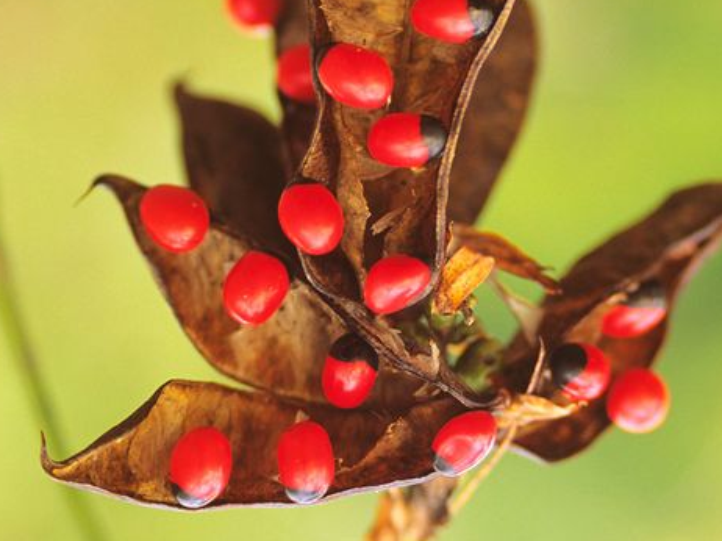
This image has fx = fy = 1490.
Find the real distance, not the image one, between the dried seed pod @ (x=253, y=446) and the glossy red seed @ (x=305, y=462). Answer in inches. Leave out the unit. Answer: 0.4
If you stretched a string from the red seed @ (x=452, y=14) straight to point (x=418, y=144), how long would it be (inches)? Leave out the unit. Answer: 0.4
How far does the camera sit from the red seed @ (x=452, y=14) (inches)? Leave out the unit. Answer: 4.6
